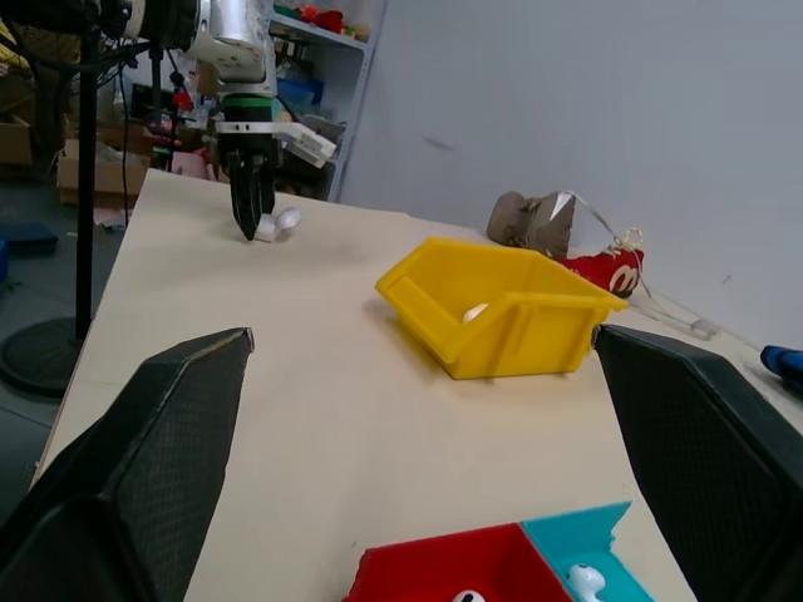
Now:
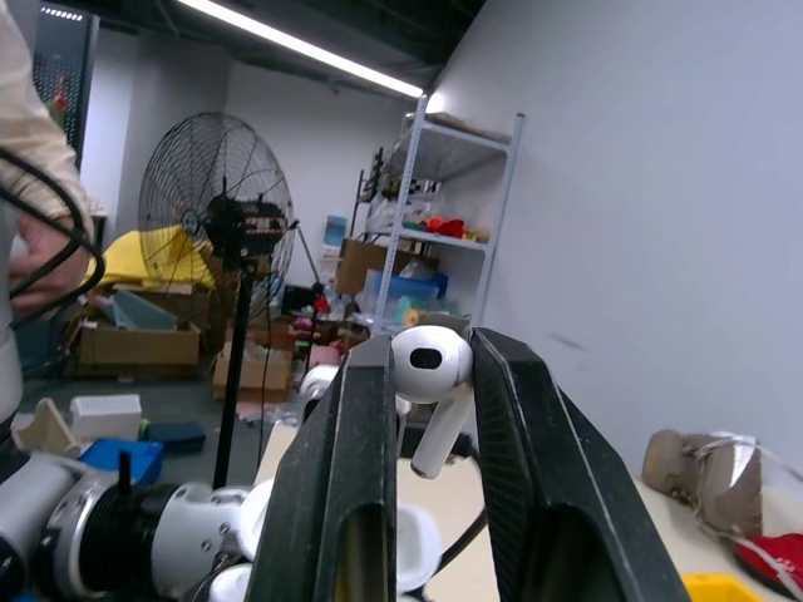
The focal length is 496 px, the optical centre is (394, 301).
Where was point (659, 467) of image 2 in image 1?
[500, 222]
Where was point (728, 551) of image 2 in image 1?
hidden
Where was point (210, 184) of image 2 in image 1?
out of view
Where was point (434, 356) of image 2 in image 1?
moved
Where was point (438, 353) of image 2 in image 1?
moved
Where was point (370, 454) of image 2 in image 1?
on the gripper
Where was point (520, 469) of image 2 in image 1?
on the gripper
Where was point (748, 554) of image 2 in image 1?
hidden
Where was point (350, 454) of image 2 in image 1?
on the gripper
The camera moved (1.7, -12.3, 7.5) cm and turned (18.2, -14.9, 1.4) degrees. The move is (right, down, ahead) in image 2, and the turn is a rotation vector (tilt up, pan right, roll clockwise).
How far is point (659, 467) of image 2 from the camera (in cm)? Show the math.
Match in image 1: (500, 222)
Lens distortion: small
Corrected for the turn = (500, 222) rotated by (-18.2, 14.9, -1.4) degrees = (647, 377)
Disparity in y = 377 - 467 = -90 px
Pixels from centre = 377 - 301 = 76 px
Depth = (focal length × move down - pixels from centre × move ahead) / disparity = (496 × (-12.3) - 76 × 7.5) / (-90) = (-6100.8 - 570) / (-90) = -6670.8 / (-90) = 74.1 cm
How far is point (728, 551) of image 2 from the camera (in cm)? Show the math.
Match in image 1: hidden, so can't triangulate
Depth by eye ≈ 59.1 cm
